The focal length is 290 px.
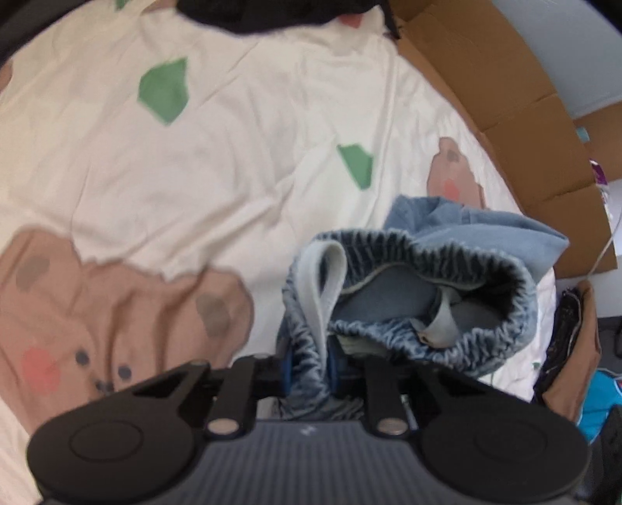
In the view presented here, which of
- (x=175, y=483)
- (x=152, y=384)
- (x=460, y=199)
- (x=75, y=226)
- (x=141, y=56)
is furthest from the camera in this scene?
(x=460, y=199)

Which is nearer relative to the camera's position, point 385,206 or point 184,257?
point 184,257

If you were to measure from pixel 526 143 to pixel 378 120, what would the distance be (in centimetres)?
38.7

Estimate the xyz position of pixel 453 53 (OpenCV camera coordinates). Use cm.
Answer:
(28.4, -43.4, 38.5)

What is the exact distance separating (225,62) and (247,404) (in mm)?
278

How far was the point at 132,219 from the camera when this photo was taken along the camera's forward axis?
6.27 inches

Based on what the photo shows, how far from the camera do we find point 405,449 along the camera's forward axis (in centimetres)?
4.9

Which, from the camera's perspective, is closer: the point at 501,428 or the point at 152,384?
the point at 501,428

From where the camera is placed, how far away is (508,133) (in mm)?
422

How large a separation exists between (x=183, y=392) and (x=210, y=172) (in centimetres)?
16.6

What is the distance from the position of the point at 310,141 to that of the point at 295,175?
0.04 metres

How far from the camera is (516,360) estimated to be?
373 millimetres

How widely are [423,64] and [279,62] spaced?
37.9 cm

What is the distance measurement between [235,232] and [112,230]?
0.288 ft

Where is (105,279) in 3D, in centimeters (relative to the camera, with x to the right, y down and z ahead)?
(-12.9, 0.5, 14.6)

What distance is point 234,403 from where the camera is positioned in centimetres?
6.4

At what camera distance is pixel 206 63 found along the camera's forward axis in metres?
0.20

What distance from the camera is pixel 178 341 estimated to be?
0.547 feet

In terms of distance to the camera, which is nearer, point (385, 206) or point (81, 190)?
point (81, 190)

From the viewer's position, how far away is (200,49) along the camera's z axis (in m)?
0.19

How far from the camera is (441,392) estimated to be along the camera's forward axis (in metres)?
0.07

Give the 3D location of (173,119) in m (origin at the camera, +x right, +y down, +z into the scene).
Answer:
(-0.106, -0.118, 0.178)

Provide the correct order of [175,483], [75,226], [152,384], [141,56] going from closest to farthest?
[175,483]
[152,384]
[75,226]
[141,56]
